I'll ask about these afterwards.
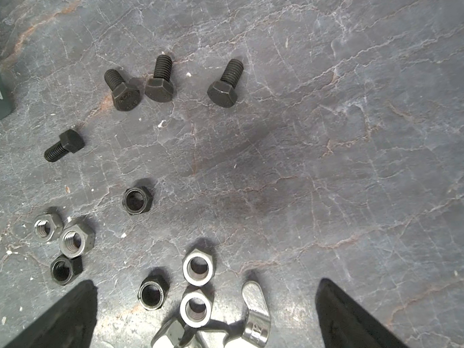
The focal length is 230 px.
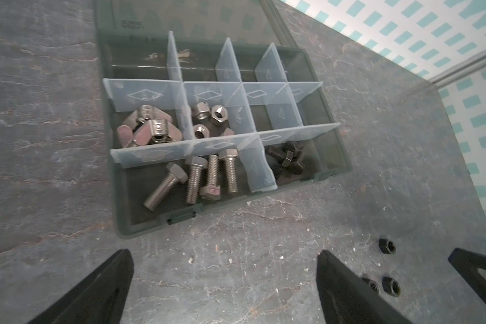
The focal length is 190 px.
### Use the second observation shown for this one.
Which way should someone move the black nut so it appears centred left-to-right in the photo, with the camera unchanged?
Left

